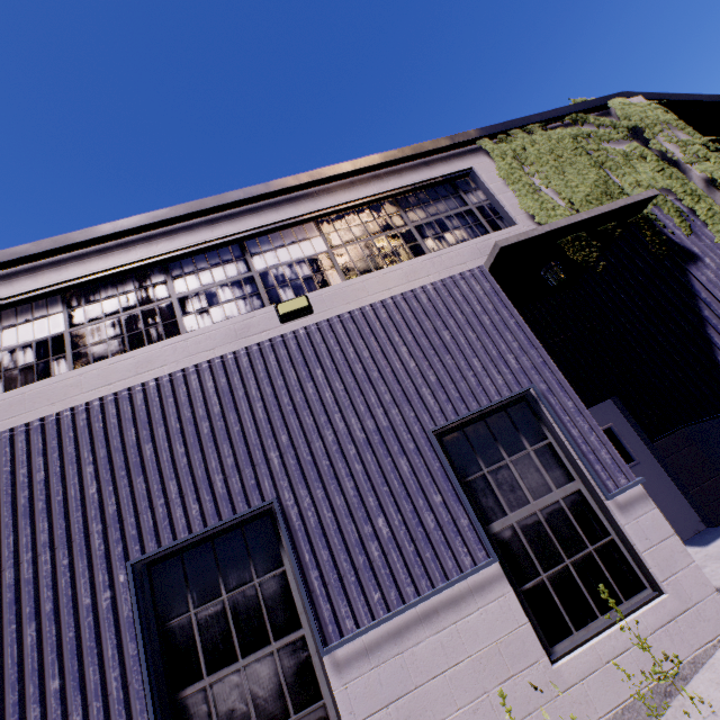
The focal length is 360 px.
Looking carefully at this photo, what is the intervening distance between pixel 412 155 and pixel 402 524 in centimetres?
603

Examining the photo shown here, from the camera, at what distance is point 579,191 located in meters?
6.13

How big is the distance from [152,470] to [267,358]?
1.84 meters

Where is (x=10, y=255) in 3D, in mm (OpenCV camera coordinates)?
(-4984, -1485, 5137)

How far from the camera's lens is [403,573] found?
149 inches

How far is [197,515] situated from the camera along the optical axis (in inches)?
155

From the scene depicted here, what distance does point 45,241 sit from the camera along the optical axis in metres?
5.25

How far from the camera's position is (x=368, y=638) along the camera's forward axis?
3.53 meters

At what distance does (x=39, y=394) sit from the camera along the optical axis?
14.6 ft

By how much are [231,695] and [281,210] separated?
6.15 metres

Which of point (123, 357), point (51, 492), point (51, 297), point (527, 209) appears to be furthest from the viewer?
point (527, 209)

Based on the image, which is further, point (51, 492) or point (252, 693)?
point (51, 492)

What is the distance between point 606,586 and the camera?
3.92 m

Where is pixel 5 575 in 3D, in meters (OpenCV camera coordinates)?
(-3.58, 2.18, 3.63)

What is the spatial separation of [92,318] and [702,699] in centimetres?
787

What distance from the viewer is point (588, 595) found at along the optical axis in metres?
3.88

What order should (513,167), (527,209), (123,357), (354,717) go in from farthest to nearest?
1. (513,167)
2. (527,209)
3. (123,357)
4. (354,717)

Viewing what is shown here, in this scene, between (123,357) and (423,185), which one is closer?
(123,357)

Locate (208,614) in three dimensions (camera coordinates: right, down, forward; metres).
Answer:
(-1.55, 2.61, 3.68)

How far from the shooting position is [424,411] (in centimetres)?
453

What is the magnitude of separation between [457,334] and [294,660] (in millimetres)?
4149

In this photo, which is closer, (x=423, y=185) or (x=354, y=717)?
(x=354, y=717)

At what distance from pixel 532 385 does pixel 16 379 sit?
6.69 meters
